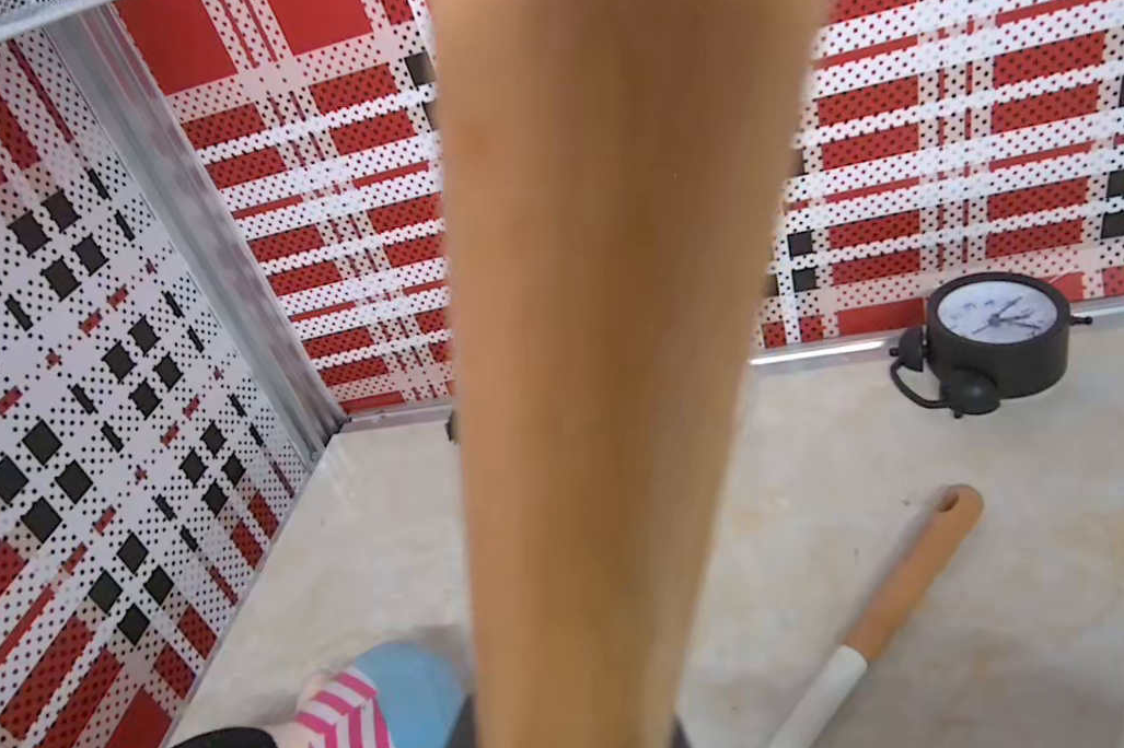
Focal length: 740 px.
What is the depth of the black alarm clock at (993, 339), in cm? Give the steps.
Physical size ≈ 11.3 cm
Opposite edges: (941, 408), (1039, 279)
Apparent size = √((1039 - 941)² + (408 - 279)²) = 162 px
Depth = focal length · physical size / apparent size = 740 · 11.3 / 162 = 51.6 cm
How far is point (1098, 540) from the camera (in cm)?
40.1
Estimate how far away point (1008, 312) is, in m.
0.510
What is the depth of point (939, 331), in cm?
50.9
